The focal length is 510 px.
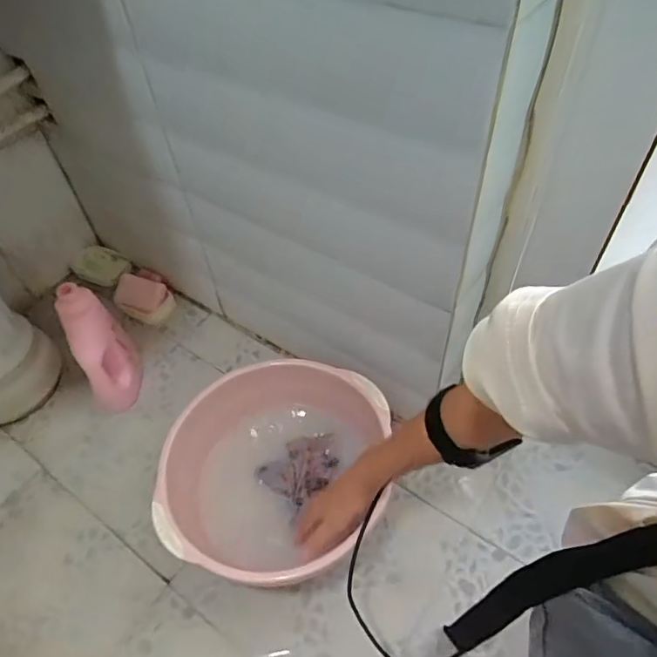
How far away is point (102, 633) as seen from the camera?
65.9 cm

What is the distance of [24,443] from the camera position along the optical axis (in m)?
0.863

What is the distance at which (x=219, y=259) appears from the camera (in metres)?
0.863

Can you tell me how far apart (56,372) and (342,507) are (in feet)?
2.071

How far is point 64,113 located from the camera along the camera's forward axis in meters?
0.861

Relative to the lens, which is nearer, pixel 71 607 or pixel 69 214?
pixel 71 607

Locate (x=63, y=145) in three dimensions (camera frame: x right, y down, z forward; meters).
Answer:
(-0.482, -0.333, 0.931)

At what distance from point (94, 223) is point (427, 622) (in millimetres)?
949

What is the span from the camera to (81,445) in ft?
2.769

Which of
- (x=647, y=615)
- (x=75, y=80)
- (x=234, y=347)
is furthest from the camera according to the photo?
(x=234, y=347)

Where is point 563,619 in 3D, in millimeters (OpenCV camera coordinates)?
(172, 213, 375)

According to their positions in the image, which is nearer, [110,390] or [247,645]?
[247,645]

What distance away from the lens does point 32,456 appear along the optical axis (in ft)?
2.766

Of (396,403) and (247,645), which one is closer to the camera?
(247,645)

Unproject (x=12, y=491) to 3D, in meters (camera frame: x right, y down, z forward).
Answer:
(-0.493, 0.253, 0.800)

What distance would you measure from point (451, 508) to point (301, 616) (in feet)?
0.834

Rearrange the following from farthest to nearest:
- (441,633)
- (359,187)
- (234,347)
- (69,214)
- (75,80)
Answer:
(69,214) → (234,347) → (75,80) → (441,633) → (359,187)

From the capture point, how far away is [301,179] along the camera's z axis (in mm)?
578

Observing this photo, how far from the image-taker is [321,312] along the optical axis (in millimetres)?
758

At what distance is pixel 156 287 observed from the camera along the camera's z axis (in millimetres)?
1006

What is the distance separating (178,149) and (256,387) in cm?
36.5

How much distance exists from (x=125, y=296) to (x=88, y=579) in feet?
1.705

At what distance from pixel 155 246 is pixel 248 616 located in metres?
0.642
